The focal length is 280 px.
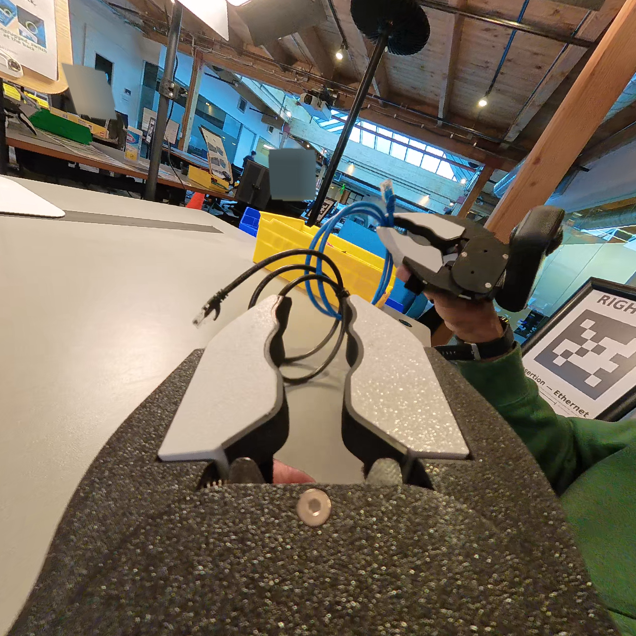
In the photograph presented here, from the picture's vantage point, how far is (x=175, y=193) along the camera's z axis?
207.5 cm

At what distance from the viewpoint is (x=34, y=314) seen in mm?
219

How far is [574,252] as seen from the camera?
3546 millimetres

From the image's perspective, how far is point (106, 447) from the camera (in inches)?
2.48

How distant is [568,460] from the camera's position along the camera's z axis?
382 millimetres

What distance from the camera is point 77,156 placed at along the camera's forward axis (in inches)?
54.08

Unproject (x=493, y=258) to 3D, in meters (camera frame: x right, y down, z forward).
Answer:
(0.189, -0.064, 0.300)

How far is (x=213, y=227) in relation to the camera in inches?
28.69

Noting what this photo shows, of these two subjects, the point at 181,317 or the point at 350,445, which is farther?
the point at 181,317

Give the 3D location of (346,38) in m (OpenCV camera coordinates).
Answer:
(0.447, -4.523, 4.510)

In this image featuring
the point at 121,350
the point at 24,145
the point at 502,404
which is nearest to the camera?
the point at 121,350

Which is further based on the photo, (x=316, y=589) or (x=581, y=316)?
(x=581, y=316)

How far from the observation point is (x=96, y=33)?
16.100 feet

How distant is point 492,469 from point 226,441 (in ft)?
0.19

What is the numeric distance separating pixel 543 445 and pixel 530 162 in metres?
1.64

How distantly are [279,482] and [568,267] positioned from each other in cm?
463.4

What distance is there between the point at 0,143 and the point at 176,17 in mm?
1117

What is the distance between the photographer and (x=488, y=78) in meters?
3.91

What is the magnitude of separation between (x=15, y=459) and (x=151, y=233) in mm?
446

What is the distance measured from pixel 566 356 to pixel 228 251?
0.76 meters

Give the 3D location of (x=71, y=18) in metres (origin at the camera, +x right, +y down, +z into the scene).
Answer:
(-4.159, -5.030, 4.640)

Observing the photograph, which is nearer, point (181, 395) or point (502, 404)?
point (181, 395)

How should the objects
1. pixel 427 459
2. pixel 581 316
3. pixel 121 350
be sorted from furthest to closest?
pixel 581 316 > pixel 121 350 > pixel 427 459
